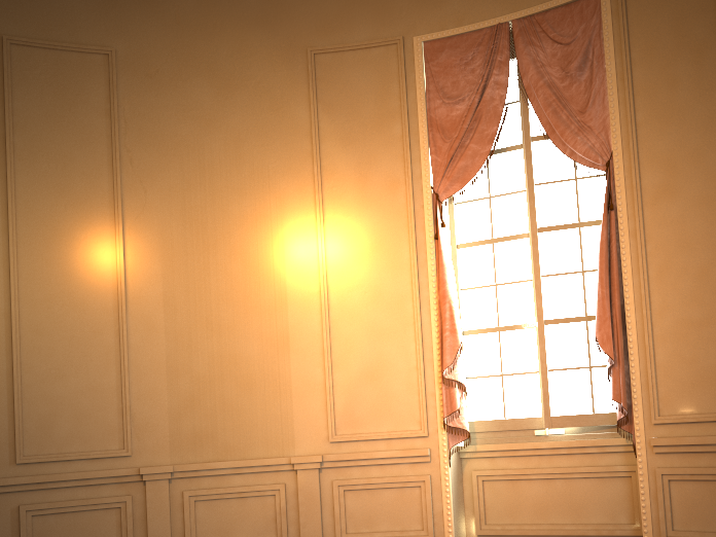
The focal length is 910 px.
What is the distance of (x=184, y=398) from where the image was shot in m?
6.35

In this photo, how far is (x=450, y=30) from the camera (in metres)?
6.48

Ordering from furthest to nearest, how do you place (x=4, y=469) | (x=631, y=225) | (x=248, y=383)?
(x=248, y=383), (x=4, y=469), (x=631, y=225)

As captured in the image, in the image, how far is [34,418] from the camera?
606cm

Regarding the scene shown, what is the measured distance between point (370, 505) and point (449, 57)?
3134mm

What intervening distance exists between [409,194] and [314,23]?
1.46 m

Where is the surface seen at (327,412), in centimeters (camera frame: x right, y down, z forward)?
(-21, 100, 632)

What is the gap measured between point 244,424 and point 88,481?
1.07 m

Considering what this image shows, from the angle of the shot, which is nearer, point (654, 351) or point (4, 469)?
point (654, 351)

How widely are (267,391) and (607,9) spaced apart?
11.1ft

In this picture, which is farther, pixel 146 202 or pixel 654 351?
pixel 146 202

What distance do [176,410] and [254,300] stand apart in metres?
0.93

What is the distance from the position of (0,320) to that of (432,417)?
2.87 m

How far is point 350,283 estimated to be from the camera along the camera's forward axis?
6456 millimetres

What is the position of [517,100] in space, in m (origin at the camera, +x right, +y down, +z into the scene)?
(1.11, -1.16, 6.39)

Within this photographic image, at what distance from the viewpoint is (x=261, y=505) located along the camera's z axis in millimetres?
6264

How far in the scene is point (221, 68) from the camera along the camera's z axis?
6780mm

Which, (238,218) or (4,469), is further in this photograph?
(238,218)

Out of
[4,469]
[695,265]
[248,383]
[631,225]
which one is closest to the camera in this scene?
[695,265]

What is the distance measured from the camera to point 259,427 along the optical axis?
250 inches

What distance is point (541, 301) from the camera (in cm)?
598

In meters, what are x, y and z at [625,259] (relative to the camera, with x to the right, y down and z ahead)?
(1.65, -0.06, 5.54)

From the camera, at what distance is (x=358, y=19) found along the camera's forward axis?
22.1 ft
